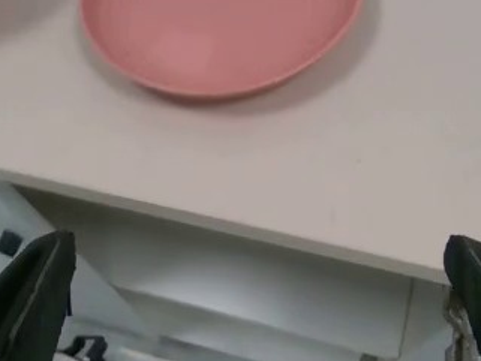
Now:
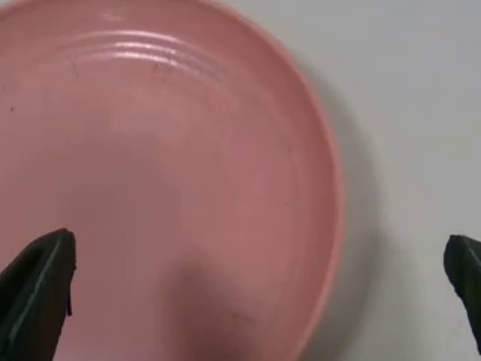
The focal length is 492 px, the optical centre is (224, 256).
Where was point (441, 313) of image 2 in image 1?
[408, 51]
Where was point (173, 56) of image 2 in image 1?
out of view
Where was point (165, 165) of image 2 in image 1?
out of view
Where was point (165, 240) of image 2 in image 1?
[257, 22]
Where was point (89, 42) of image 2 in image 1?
out of view
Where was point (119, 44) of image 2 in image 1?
out of view
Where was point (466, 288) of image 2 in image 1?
on the gripper
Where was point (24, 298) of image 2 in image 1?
on the gripper
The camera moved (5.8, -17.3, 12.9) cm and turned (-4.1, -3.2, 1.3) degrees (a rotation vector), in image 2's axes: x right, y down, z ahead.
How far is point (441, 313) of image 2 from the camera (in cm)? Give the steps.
Match in image 1: (408, 51)
Lens distortion: small
With the camera's turn undone = (408, 51) rotated by (4.1, 3.2, -1.3) degrees = (442, -2)
Shift in y = -2 - 313 = -315 px
Pixels from centre = -2 - 256 = -258 px
Depth = (focal length × move down - pixels from centre × move ahead) / shift = (492 × (-17.3) - (-258) × 12.9) / (-315) = (-8511.6 - (-3328.2)) / (-315) = -5183.4 / (-315) = 16.5 cm
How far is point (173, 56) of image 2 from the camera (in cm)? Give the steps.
Match in image 1: out of view, so can't triangulate
Depth by eye ≈ 20.7 cm
